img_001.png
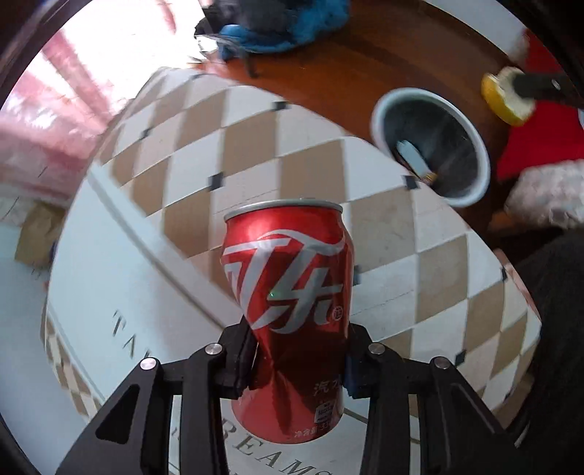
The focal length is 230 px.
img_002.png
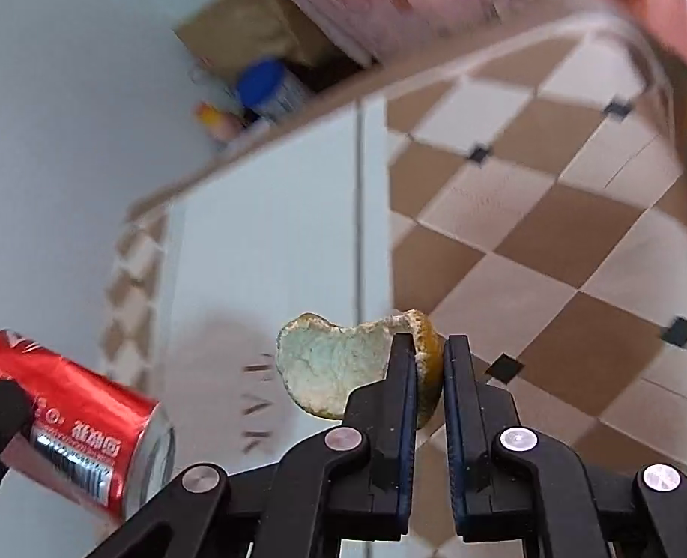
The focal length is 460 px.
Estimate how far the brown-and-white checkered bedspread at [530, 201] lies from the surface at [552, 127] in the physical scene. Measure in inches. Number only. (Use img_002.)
1.8
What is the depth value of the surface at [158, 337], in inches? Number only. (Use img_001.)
5.8
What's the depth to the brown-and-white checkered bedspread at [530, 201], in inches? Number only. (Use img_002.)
8.4
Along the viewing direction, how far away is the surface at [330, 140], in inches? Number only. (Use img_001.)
5.7
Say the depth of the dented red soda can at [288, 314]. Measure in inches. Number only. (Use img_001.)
3.0
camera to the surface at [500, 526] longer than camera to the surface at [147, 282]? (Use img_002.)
no
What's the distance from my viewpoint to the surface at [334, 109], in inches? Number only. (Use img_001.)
24.0
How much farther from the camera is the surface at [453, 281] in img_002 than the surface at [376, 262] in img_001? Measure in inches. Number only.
3.8
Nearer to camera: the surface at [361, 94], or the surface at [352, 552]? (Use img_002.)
surface at [352, 552]
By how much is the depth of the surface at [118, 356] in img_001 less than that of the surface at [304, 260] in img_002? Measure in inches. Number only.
6.0
